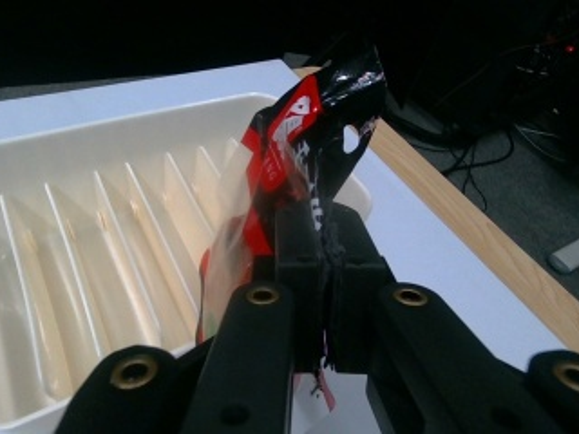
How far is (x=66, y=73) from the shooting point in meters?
1.211

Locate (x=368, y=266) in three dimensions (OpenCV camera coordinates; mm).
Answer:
(15, 10, 78)

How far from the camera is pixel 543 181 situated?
154.4cm

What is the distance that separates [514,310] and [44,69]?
1.367 metres

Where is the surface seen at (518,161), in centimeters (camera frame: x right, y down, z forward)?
(91.4, -22.2, 160.2)

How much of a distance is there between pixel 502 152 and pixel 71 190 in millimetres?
1710

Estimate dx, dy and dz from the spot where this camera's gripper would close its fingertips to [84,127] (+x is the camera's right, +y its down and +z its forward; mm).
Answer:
(-130, -61, 121)

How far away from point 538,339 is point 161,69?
1.386m

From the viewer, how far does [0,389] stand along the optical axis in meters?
0.209

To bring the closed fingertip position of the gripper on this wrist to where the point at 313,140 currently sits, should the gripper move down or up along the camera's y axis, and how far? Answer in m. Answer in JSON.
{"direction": "up", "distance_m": 0.027}

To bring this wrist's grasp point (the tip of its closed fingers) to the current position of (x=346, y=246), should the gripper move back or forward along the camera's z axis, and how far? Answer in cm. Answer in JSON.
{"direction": "back", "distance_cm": 2.7}

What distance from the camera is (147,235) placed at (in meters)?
0.294

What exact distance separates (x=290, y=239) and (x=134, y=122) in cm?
20.2

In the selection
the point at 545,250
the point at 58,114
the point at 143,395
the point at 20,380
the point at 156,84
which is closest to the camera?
the point at 143,395

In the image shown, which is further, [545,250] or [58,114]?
[545,250]

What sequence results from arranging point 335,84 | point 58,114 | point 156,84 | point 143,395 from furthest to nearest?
1. point 156,84
2. point 58,114
3. point 335,84
4. point 143,395

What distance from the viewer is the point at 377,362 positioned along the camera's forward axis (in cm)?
7.7

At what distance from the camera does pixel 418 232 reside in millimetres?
364

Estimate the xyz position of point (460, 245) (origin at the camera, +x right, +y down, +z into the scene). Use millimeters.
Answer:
(156, 26, 365)

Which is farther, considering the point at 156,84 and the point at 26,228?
the point at 156,84

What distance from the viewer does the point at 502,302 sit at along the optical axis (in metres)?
0.331

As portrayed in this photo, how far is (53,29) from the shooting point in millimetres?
1113

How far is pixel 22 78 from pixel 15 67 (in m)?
0.037

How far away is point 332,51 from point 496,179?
0.776 meters

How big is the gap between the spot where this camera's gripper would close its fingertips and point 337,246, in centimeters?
2.7

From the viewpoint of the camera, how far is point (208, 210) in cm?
31.2

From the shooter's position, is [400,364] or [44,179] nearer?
[400,364]
